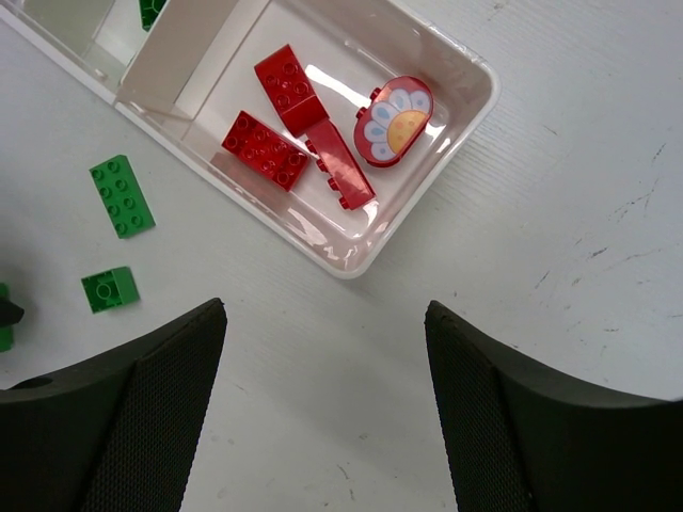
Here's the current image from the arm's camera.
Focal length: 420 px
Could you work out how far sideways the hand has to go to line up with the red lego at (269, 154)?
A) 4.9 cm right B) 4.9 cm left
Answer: B)
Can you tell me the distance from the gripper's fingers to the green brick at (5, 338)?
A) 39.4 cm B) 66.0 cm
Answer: A)
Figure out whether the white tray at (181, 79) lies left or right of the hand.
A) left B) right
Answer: A)
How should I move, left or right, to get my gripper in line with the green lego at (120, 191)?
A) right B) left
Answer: B)
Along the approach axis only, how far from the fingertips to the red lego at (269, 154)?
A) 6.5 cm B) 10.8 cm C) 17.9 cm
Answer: C)
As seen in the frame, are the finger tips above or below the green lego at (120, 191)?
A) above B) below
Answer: B)
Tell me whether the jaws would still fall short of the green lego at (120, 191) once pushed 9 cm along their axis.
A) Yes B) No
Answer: A)
